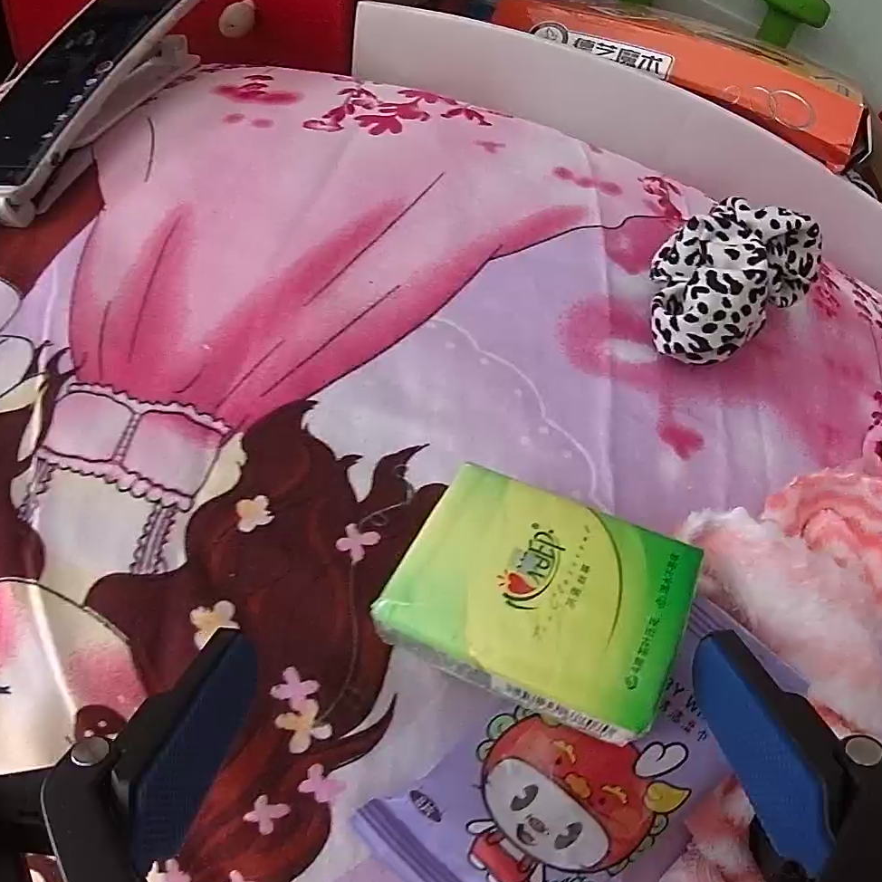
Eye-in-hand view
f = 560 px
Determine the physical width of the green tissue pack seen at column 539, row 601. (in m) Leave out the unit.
0.064
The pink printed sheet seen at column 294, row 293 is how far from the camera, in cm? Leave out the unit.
17.1
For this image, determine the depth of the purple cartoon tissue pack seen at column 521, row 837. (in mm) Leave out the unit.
107
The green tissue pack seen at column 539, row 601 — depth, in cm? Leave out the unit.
11.6
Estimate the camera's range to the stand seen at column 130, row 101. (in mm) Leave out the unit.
194
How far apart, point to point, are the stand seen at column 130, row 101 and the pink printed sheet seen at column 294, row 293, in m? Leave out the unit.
0.176
